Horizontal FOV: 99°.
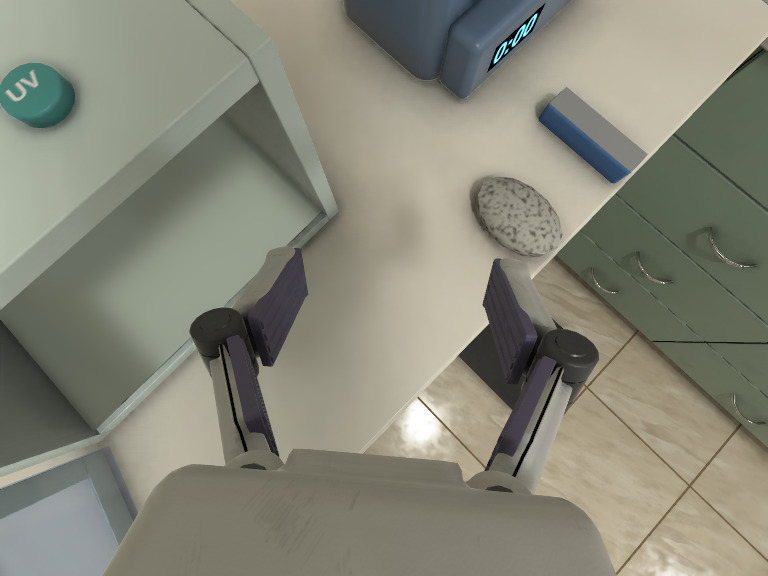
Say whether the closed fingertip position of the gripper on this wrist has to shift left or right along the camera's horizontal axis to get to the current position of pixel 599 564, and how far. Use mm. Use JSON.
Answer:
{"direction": "right", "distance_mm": 25}

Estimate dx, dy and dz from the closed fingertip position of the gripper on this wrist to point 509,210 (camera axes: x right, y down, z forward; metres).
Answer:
(0.095, -0.060, 0.123)

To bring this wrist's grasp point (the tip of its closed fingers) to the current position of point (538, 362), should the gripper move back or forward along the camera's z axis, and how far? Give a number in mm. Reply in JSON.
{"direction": "back", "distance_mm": 45}

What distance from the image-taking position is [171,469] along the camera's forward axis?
25.9cm

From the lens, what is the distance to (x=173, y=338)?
0.854ft

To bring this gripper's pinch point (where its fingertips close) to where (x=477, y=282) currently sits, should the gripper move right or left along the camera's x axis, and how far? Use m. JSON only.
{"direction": "right", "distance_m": 0.075}

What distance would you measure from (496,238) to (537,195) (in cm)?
4.5

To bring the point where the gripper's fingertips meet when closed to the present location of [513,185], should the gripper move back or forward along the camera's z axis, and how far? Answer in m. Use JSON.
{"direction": "forward", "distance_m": 0.126}

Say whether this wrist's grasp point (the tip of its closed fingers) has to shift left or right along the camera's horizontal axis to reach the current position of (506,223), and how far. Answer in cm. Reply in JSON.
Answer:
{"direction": "right", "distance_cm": 9.3}

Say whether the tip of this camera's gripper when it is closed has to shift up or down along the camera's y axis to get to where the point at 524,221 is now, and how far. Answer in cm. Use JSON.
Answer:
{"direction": "up", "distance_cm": 5.1}

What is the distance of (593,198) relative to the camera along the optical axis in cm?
28.8

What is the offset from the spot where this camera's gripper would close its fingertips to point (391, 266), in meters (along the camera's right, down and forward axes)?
(0.002, -0.017, 0.145)

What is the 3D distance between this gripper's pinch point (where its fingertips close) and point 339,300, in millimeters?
148

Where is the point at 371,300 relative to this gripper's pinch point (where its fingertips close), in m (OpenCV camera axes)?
(-0.015, 0.012, 0.141)

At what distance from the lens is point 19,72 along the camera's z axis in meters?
0.113

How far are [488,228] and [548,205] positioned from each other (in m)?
0.050

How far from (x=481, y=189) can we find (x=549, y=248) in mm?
73

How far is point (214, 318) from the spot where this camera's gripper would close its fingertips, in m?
0.068

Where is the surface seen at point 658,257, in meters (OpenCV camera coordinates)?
(0.594, -0.066, 0.706)

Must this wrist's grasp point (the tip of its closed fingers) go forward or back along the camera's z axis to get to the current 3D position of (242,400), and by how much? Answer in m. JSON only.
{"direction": "back", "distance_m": 0.058}
